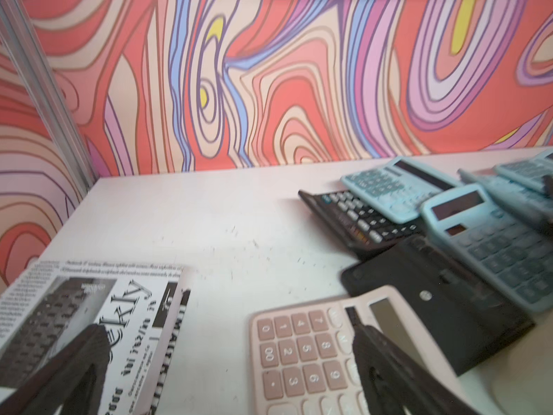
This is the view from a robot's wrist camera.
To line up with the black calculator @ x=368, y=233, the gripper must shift right.
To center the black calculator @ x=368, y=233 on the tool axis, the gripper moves 164 mm right and 80 mm down.
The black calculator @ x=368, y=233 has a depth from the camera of 306 mm.
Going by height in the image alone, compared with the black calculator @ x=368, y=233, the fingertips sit lower.
